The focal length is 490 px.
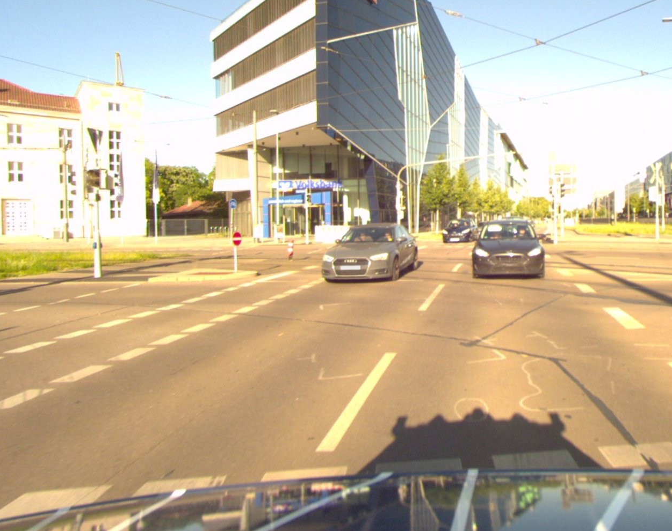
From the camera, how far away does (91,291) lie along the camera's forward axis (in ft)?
48.3

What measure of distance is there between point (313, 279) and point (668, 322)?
9.58 meters

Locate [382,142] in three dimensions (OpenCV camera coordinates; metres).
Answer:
(4.33, -10.57, 41.72)

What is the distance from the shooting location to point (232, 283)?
1444 cm

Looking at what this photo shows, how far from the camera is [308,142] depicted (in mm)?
44245

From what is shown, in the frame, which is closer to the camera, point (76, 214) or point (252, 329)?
point (252, 329)

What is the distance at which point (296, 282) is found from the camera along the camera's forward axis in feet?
45.1

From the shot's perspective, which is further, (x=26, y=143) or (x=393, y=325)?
(x=26, y=143)

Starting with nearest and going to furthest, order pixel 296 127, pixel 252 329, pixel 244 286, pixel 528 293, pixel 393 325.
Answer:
pixel 393 325, pixel 252 329, pixel 528 293, pixel 244 286, pixel 296 127

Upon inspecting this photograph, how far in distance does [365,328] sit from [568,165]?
1090 inches

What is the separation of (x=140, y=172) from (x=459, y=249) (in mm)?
43871

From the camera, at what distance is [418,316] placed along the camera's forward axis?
8241 millimetres

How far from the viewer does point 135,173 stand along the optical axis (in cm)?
5781

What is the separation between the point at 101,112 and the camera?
184 feet

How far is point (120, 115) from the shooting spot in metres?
56.8

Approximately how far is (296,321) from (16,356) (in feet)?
11.6

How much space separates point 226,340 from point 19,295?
9.31m

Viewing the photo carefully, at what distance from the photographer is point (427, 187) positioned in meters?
41.6

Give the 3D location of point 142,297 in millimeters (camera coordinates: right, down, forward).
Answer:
(-4101, 657, 13051)

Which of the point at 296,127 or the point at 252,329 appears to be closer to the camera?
the point at 252,329

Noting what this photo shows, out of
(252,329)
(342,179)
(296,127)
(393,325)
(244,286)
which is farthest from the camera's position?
(342,179)

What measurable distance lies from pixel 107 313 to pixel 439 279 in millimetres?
7005

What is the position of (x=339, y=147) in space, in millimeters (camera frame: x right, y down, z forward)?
(832, -10646, 44992)
